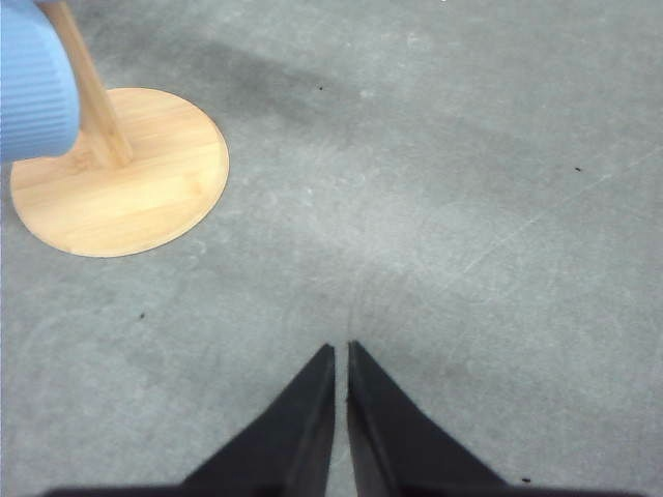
Depth estimate for the surface at (570, 232), please. A rough figure will do.
=> About 35cm.
Between the surface at (565, 459) and the surface at (581, 216), which is further from where the shot was taken?
=> The surface at (581, 216) is the more distant one.
How far off is the surface at (138, 162) from whoever took this picture? A rough figure will do.
=> 34cm.
Would you say the surface at (439, 257) is behind the surface at (132, 414), depth-wise, from the camera's view? (yes/no)
=> Yes.
If I drew a straight line from the surface at (565, 459) to the surface at (439, 257), how long would it be? A rough figure will do.
=> It's about 14cm.
Need depth of the surface at (541, 211) from the camera. A rough figure will do.
=> I'd estimate 36cm.
Tell me the distance between the surface at (138, 162) and the surface at (581, 216). A rough figure will do.
=> The distance is about 33cm.
How far is the surface at (132, 414) to the surface at (541, 211)? A rough figure will do.
=> They're about 31cm apart.
